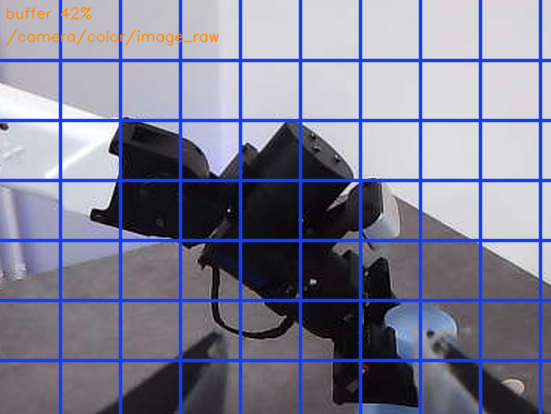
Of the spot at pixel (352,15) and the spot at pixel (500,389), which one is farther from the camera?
spot at pixel (352,15)
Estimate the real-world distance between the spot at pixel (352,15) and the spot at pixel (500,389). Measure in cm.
113
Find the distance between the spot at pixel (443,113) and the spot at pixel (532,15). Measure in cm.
22
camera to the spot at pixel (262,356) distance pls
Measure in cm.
82
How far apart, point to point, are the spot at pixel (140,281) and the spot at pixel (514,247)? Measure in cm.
56
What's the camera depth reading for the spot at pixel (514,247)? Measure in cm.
100
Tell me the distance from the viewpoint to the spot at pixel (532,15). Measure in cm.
88
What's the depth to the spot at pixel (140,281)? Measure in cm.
96
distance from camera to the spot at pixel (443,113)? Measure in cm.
105
